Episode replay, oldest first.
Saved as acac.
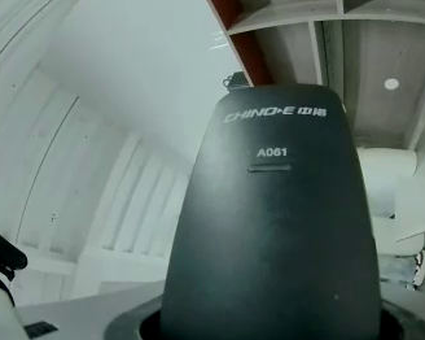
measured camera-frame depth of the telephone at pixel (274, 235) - 6cm
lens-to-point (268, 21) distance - 37cm
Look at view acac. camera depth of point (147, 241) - 220cm
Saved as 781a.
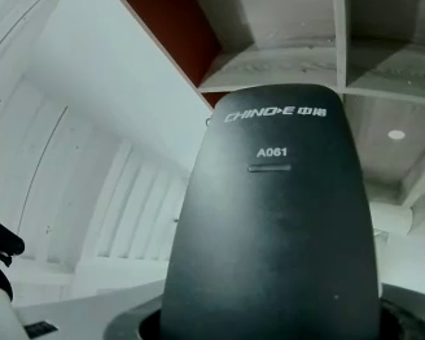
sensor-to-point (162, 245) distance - 245cm
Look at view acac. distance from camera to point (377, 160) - 49cm
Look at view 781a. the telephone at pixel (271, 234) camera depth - 6cm
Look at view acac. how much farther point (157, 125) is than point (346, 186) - 144cm
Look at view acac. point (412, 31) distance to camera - 27cm
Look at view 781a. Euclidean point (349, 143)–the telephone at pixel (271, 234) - 6cm
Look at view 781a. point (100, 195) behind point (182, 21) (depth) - 133cm
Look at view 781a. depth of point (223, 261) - 7cm
